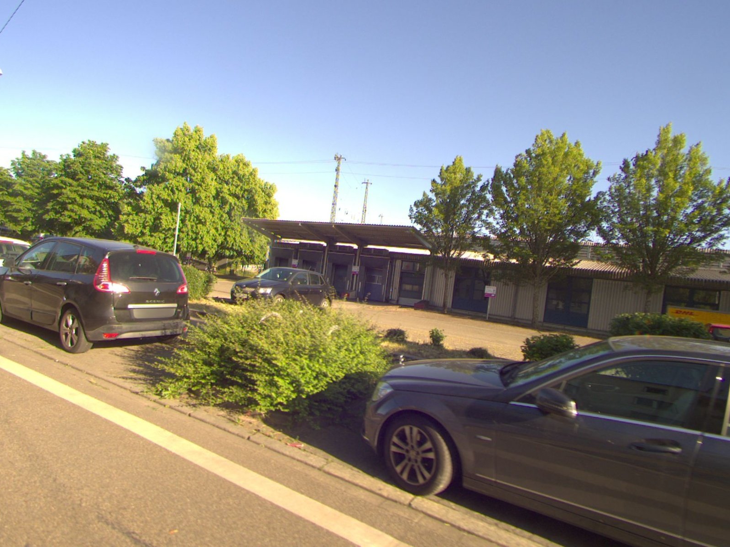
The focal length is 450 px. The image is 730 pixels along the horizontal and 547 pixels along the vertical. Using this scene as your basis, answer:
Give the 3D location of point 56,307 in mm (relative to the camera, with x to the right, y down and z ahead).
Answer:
(-4614, 489, 6603)

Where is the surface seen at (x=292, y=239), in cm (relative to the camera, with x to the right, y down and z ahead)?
(-650, -294, 3990)

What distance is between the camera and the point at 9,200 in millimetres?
46922

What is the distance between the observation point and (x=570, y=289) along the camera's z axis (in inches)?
1097

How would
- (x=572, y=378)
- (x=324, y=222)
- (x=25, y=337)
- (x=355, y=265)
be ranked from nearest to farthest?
1. (x=572, y=378)
2. (x=25, y=337)
3. (x=324, y=222)
4. (x=355, y=265)

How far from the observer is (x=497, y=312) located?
29.9 metres

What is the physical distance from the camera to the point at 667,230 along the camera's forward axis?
19373mm

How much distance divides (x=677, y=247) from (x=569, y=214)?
466cm

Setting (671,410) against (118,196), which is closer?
(671,410)

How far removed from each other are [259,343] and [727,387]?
150 inches

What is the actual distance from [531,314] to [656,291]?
7.89 meters

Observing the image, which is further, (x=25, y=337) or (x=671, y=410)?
(x=25, y=337)

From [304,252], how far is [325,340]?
3310cm

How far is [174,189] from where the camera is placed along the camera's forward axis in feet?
136

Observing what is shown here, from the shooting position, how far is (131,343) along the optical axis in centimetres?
747

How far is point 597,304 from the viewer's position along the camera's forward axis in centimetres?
2700

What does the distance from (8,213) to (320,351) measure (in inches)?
2326

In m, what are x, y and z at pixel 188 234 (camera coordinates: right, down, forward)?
(-17.05, -3.66, 42.95)

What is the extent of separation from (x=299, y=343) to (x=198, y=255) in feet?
131

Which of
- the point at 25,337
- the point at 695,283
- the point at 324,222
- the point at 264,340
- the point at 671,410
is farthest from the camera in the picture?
the point at 324,222

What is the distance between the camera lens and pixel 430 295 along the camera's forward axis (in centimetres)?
3228

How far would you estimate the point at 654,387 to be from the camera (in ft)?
13.1

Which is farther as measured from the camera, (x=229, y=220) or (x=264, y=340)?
(x=229, y=220)
